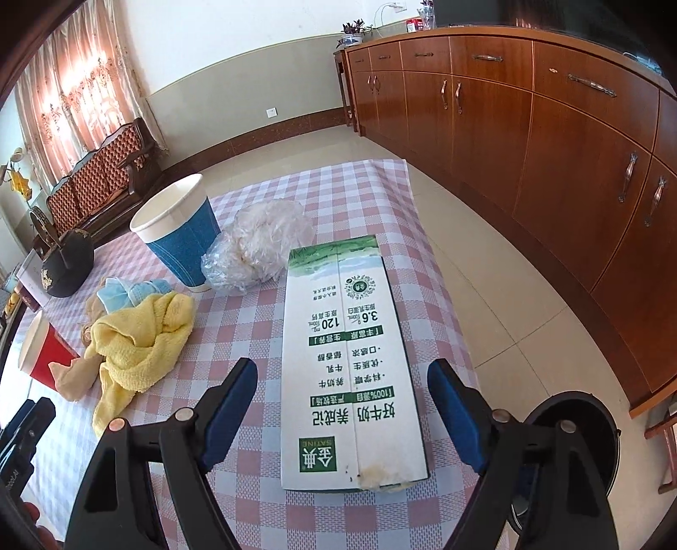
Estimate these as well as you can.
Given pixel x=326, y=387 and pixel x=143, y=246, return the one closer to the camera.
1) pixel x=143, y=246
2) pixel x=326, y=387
2) pixel x=326, y=387

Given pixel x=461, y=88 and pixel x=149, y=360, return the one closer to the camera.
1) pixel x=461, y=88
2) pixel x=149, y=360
2) pixel x=149, y=360

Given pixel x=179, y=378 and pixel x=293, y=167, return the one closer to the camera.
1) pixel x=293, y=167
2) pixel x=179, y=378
2) pixel x=179, y=378

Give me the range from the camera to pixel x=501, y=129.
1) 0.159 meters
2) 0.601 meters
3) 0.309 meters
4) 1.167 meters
2) 0.601 meters

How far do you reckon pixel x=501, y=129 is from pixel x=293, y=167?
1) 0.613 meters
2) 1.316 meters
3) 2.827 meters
2) 1.316 meters

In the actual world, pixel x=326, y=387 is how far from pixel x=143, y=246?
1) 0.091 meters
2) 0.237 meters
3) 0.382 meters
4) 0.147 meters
3) 0.382 meters

